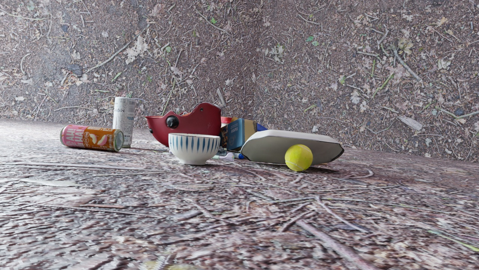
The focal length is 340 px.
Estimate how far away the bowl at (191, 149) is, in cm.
77.6
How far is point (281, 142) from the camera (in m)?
1.054
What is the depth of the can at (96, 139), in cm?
88.0
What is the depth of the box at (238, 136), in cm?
106.2
